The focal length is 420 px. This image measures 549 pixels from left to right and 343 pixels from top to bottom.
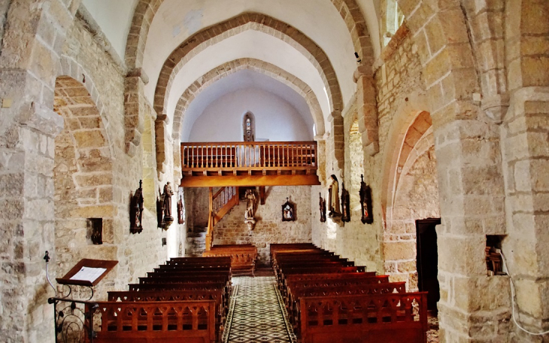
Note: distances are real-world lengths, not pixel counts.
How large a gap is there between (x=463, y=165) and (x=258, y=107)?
14.5 metres

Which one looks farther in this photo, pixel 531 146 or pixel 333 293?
pixel 333 293

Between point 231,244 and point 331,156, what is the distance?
23.3 ft

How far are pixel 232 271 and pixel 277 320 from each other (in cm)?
626

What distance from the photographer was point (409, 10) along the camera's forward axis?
482 centimetres

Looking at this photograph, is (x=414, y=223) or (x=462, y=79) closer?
(x=462, y=79)

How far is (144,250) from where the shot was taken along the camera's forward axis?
8.74m

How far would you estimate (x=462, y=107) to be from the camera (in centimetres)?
421

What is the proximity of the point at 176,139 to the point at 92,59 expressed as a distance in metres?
7.38

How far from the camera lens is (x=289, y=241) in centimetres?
1747

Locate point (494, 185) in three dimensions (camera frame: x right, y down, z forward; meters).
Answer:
(2.21, 0.14, 4.18)

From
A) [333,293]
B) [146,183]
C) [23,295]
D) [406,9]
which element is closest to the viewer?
[23,295]

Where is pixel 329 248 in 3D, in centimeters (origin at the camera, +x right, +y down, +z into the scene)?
(174, 243, 1313)

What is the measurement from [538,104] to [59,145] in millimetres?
6542

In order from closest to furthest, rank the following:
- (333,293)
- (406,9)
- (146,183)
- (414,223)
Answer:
1. (406,9)
2. (333,293)
3. (414,223)
4. (146,183)

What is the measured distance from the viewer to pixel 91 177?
265 inches

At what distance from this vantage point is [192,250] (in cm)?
1708

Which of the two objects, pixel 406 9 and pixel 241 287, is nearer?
pixel 406 9

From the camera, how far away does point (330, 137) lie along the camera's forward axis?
477 inches

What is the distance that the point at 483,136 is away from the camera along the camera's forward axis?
4.21 m

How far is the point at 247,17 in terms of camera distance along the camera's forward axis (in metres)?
11.1

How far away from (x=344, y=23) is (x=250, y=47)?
16.4ft

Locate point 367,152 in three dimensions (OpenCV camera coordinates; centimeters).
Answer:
(189, -39, 847)
